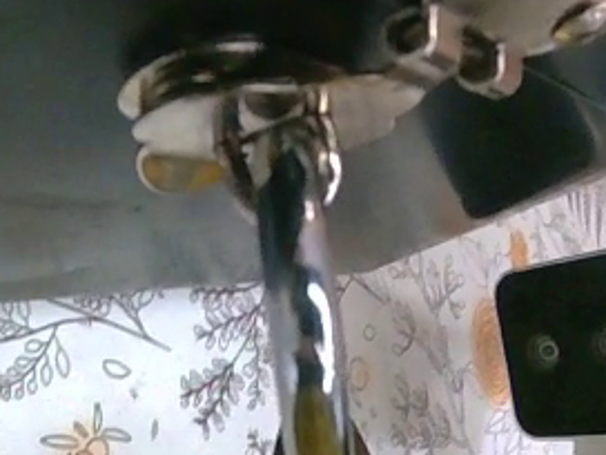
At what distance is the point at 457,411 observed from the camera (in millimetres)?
277

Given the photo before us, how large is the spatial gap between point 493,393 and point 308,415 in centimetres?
24.0

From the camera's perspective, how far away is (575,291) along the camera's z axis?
194 millimetres

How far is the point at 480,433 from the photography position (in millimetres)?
287

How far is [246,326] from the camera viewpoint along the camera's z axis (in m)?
0.20

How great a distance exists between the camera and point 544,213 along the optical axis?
0.39 metres

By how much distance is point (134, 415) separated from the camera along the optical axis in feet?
0.53

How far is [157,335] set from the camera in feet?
0.56

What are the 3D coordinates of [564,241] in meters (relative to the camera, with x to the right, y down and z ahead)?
(0.124, 0.007, 0.406)

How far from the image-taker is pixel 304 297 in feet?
0.24

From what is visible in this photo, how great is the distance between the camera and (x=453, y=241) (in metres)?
0.30

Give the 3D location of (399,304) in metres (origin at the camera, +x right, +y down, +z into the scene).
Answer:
(0.029, 0.023, 0.257)

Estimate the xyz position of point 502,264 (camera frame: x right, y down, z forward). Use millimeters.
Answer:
(77, 14, 333)
